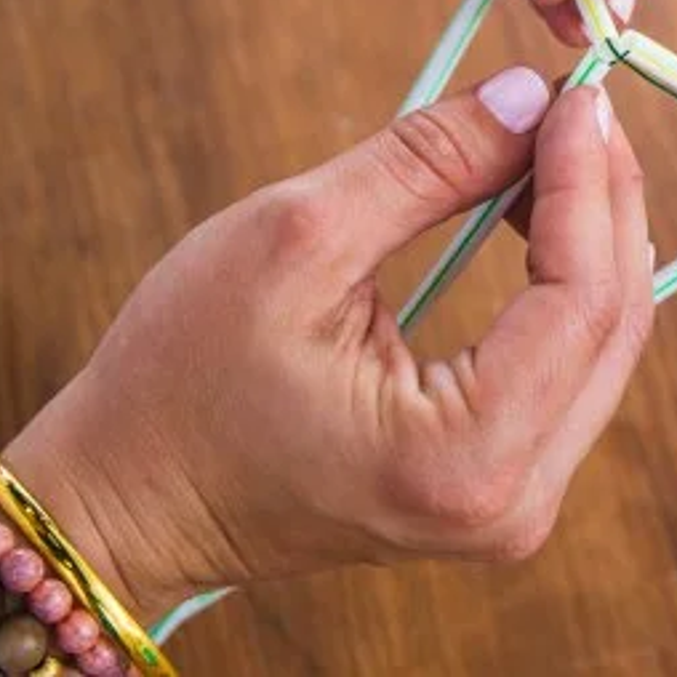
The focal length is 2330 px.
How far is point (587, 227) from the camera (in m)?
0.49
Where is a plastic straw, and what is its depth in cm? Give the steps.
Location: (491, 209)
Endpoints: (403, 331), (619, 38)
Span in pixels = √((619 - 403)² + (331 - 38)²) = 364 px
True span ≈ 8.5 cm
Distance from the camera = focal length × true span / span in pixels = 2330 × 8.5 / 364 = 54.4 cm
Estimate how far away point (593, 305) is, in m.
0.48
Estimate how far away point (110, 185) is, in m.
0.64
